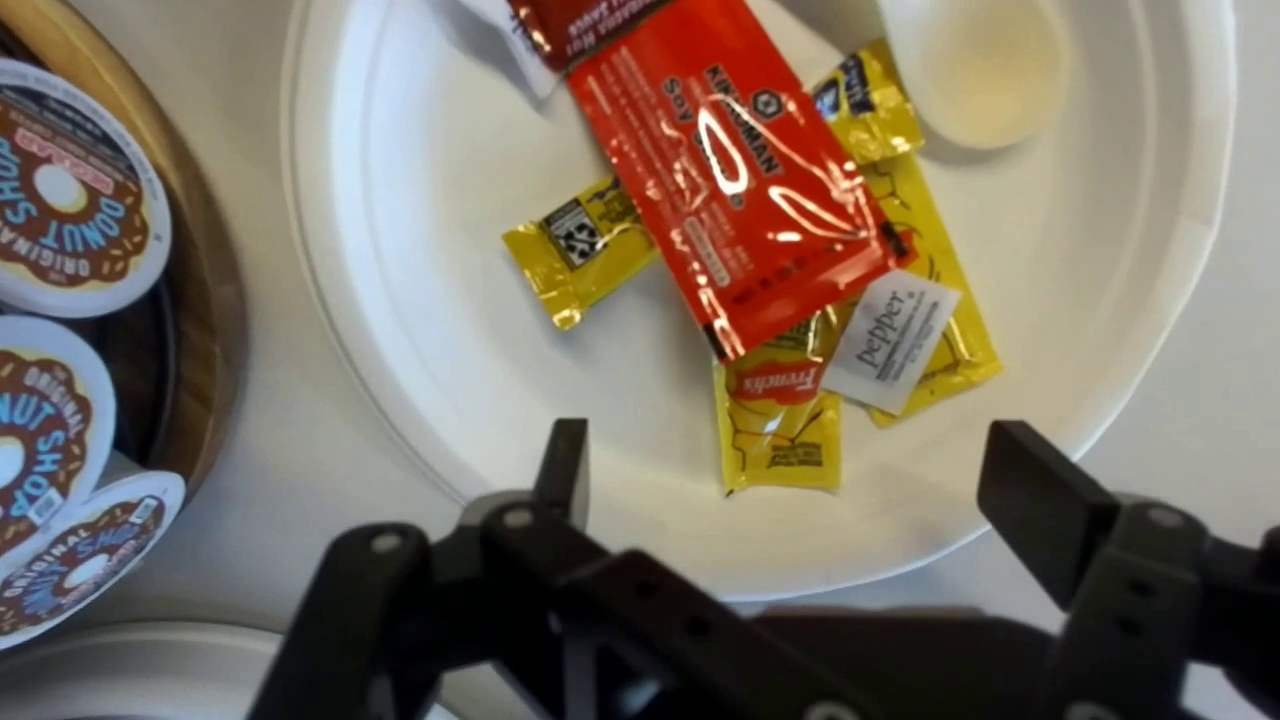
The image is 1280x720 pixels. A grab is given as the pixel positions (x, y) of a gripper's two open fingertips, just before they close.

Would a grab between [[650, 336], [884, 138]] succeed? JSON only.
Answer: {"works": true}

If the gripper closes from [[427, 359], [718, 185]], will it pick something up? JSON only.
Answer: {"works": false, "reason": "finger_hits_object"}

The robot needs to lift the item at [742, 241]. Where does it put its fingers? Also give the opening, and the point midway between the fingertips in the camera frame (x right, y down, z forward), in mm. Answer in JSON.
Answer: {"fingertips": [[616, 271], [877, 126]], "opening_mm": 70, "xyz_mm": [24, -39, 175]}

